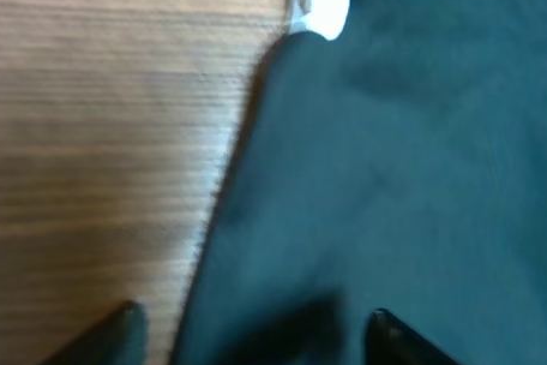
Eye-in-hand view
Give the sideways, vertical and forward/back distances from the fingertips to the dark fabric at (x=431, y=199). Right by 55 millimeters, up by 14 millimeters, forward by 36 millimeters
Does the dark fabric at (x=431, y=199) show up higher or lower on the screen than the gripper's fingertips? Higher
